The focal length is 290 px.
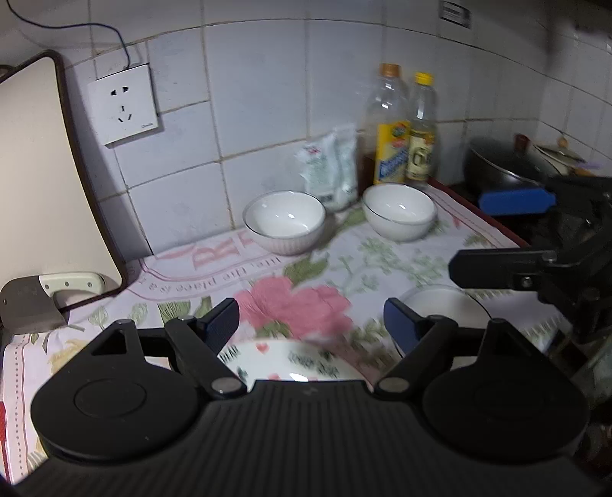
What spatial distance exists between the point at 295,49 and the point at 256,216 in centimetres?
26.5

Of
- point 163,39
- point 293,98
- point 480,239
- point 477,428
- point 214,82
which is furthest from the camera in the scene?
point 480,239

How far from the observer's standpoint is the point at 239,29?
0.304 meters

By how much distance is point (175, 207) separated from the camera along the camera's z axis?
411 mm

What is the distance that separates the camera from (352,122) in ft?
1.557

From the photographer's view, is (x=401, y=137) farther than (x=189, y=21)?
Yes

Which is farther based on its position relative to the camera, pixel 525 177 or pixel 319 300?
pixel 525 177

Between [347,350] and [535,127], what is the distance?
3.906 ft

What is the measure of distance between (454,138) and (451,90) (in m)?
0.134

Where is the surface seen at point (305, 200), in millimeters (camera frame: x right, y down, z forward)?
(-4, -57, 450)

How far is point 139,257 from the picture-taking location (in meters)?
0.423

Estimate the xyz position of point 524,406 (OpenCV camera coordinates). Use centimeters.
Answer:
(5.0, 3.9, 4.2)

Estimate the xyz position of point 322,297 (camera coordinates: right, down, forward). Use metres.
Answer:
(0.018, 0.078, 0.365)

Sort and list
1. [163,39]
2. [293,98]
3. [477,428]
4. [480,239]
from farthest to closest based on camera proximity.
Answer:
[480,239], [293,98], [163,39], [477,428]

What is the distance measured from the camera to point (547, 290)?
0.085 metres

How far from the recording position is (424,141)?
0.497 m

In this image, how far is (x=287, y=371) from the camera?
0.256 m

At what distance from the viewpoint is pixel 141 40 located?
250 mm

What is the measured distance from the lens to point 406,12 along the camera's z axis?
37.9 cm

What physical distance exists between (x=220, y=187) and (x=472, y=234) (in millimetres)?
442

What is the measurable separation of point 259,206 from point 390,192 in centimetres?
22.1

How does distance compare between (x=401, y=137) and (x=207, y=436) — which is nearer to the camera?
(x=207, y=436)

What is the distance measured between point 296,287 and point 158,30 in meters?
0.392
